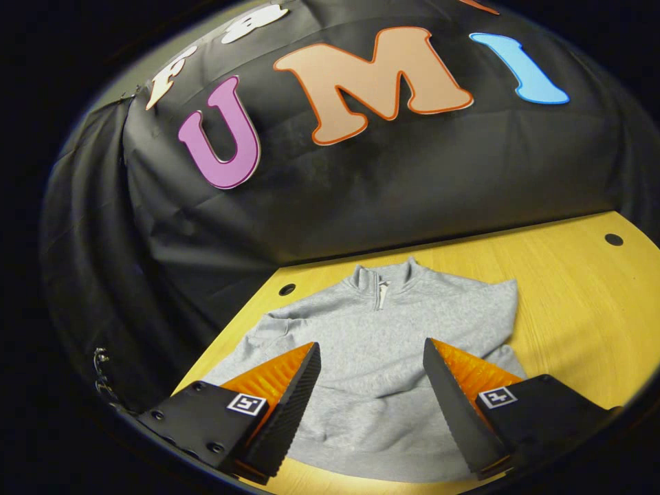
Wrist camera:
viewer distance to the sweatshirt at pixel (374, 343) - 11.7 inches
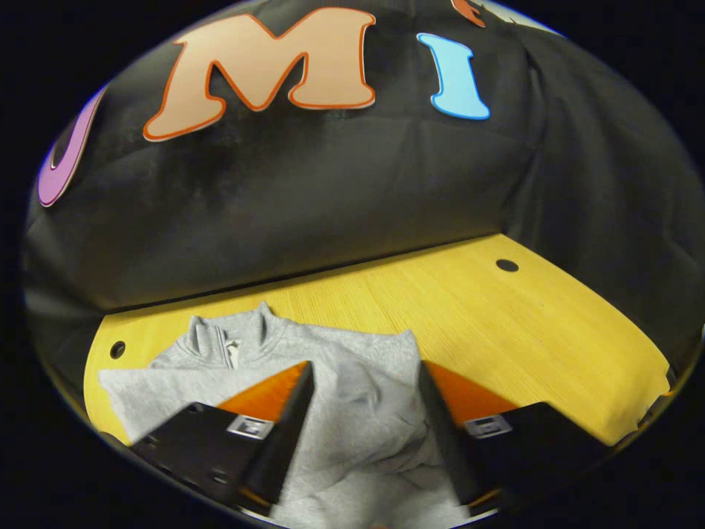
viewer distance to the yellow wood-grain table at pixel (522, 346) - 9.7 inches
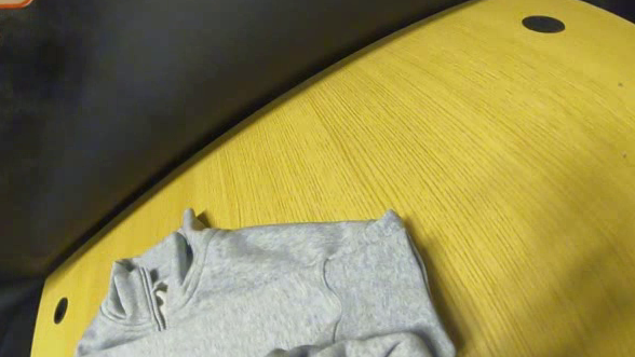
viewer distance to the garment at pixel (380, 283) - 7.6 inches
